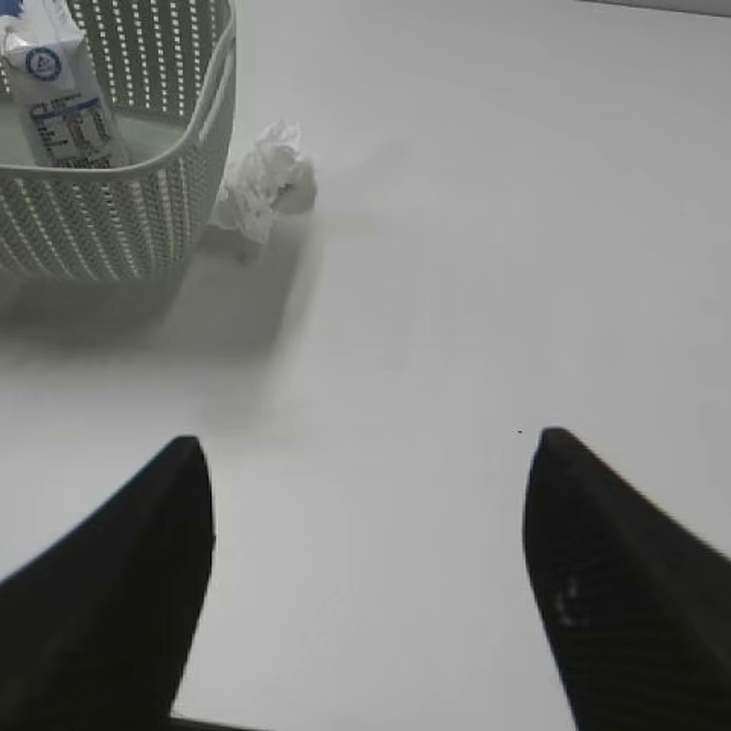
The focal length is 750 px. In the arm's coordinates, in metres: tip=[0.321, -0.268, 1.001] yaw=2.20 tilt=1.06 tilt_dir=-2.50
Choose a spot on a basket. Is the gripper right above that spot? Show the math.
Basket: pixel (75, 213)
Going straight down, the gripper lands at: (376, 723)
Offset right in the image ≈ -0.120 m
Offset up in the image ≈ 0.177 m
Image right, in the arm's axes = (cos(yaw), sin(yaw)) = (cos(2.20), sin(2.20)) = (-0.589, 0.808)
Image up, in the arm's axes = (-sin(yaw), cos(yaw)) = (-0.808, -0.589)
Move = offset right × image right + offset up × image up = -0.120 × (-0.589, 0.808) + 0.177 × (-0.808, -0.589) = (-0.072, -0.201) m
Target = tip + move = (0.321, -0.268) + (-0.072, -0.201) = (0.249, -0.469) m
Length of the move = √((-0.072)² + (-0.201)²) = 0.214 m
Lined up (within 0.02 m)? 0.214 ≥ 0.02, so no
